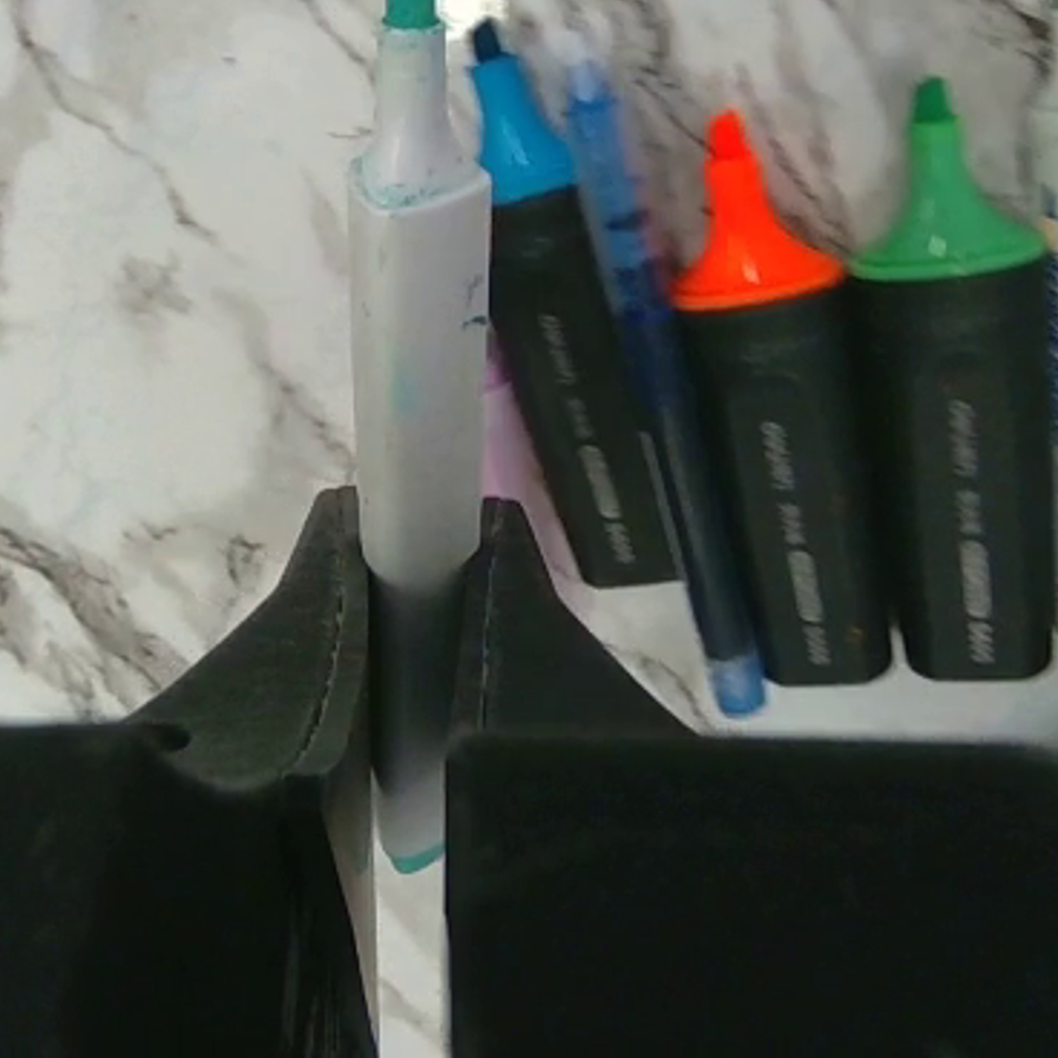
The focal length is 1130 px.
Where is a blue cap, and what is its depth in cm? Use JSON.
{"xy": [527, 165], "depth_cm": 17.3}
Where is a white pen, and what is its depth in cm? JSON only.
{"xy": [421, 196], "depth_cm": 9.2}
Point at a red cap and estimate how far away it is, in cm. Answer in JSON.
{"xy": [751, 265], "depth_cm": 16.9}
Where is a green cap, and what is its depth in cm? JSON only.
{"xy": [950, 231], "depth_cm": 15.9}
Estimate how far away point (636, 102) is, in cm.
18.0
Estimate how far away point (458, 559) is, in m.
0.115
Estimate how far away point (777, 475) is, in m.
0.180
